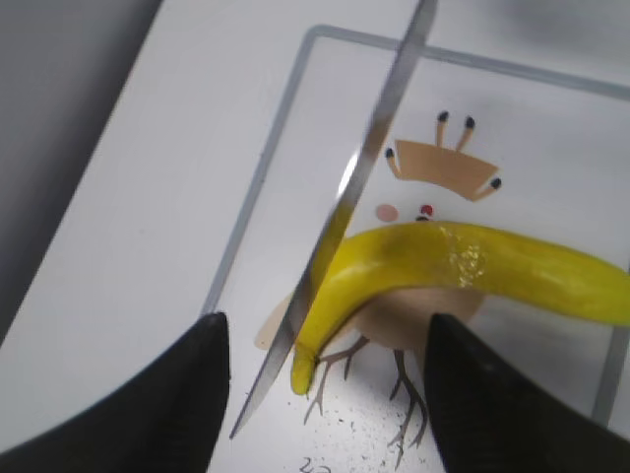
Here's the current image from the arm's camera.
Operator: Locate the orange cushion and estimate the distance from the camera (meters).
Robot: Not found.
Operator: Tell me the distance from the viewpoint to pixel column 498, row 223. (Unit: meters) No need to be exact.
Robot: 0.27
